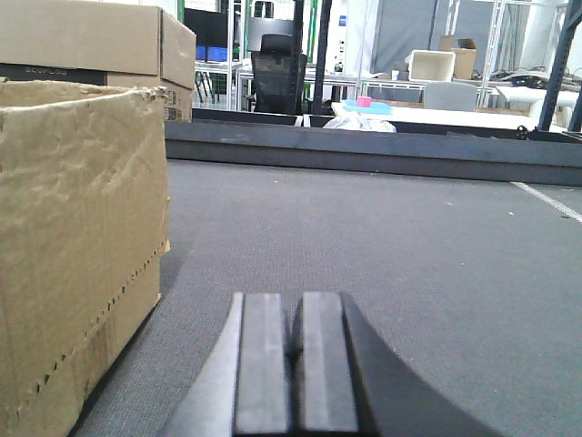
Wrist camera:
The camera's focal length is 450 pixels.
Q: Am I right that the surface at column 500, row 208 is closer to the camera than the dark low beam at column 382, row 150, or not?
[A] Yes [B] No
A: A
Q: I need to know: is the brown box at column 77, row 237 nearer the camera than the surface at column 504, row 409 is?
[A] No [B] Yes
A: B
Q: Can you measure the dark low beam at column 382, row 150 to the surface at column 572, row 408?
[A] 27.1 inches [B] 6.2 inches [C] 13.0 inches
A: A
